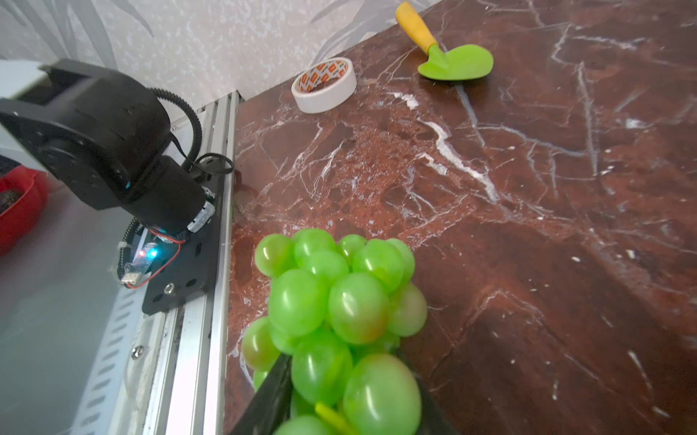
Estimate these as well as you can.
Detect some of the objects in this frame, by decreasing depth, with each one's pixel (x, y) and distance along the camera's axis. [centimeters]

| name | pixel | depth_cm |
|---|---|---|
| white tape roll | [309, 99] | 33.1 |
| green toy shovel | [467, 62] | 28.4 |

